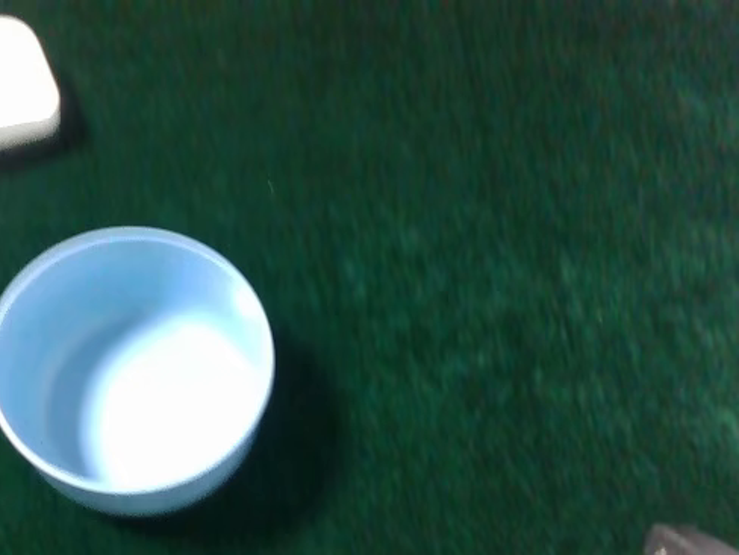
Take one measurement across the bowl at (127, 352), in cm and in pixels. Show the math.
True size ~ 12.1 cm
Edges: (30, 264), (236, 470)
Size in the image = sqrt((236 - 30)**2 + (470 - 264)**2) = 291 px
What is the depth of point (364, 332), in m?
0.440
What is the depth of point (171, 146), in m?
0.479
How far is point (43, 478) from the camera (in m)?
0.402
